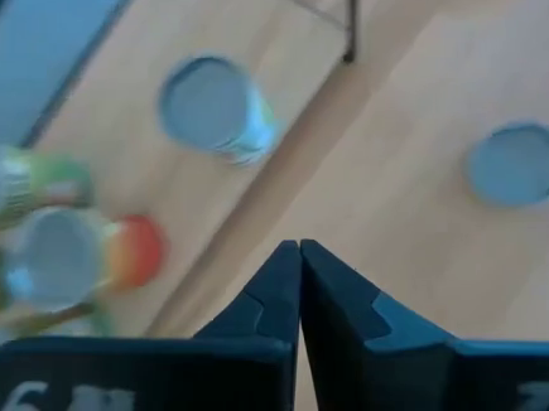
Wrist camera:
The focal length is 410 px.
grip width for the can at pixel (216,114): 5.8 centimeters
